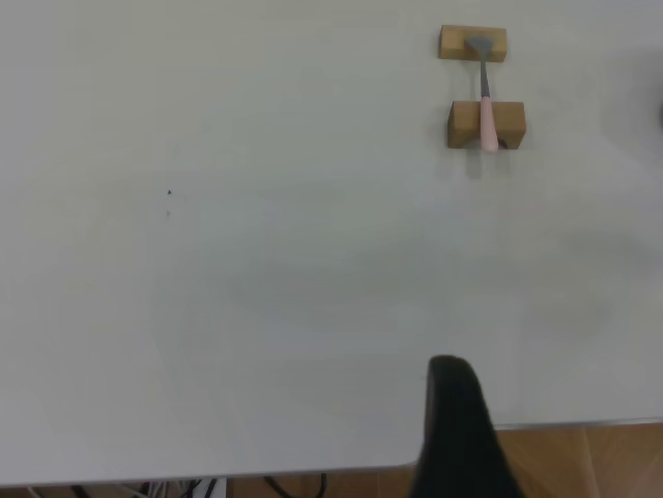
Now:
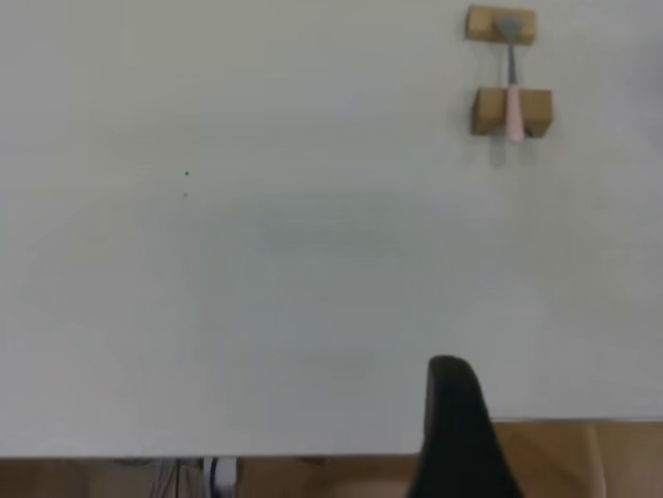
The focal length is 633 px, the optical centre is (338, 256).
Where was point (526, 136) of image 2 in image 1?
[501, 147]
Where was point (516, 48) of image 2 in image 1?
[488, 64]
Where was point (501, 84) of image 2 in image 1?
[475, 98]
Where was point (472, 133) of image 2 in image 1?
[448, 146]
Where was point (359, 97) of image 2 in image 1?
[337, 113]
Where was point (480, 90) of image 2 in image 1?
[454, 104]
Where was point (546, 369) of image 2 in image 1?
[529, 375]
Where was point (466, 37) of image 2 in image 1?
[440, 56]
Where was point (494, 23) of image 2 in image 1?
[466, 41]
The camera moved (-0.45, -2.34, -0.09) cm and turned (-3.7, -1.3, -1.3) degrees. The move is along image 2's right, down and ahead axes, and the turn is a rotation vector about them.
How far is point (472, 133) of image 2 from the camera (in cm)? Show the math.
Same point in image 1: (448, 146)
Lens distortion: small
Corrected for the turn = (448, 146) rotated by (3.7, 1.3, 1.3) degrees = (467, 106)
Shift in y = 106 - 133 = -27 px
Pixels from centre = 106 - 256 = -150 px
Depth = (focal length * move down - pixels from centre * move ahead) / shift = (633 * (-2.34) - (-150) * (-0.09)) / (-27) = (-1481.22 - 13.5) / (-27) = -1494.72 / (-27) = 55.4 cm
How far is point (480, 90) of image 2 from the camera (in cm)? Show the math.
Same point in image 1: (454, 104)
Lens distortion: small
Corrected for the turn = (454, 104) rotated by (3.7, 1.3, 1.3) degrees = (475, 62)
Shift in y = 62 - 90 = -28 px
Pixels from centre = 62 - 256 = -194 px
Depth = (focal length * move down - pixels from centre * move ahead) / shift = (633 * (-2.34) - (-194) * (-0.09)) / (-28) = (-1481.22 - 17.46) / (-28) = -1498.68 / (-28) = 53.5 cm
